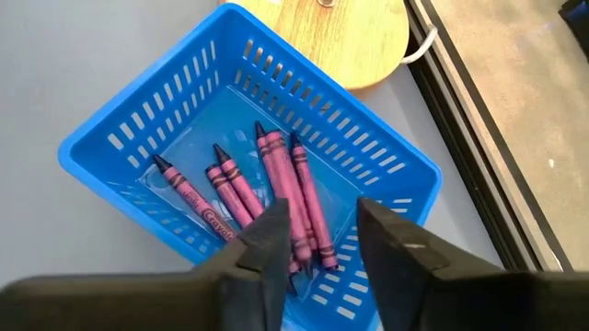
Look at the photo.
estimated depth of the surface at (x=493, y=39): 65.0 in
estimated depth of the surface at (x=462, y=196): 9.5 in
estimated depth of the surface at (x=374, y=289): 3.5 in
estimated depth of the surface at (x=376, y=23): 8.5 in
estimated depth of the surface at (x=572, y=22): 74.7 in
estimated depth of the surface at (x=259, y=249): 2.6 in
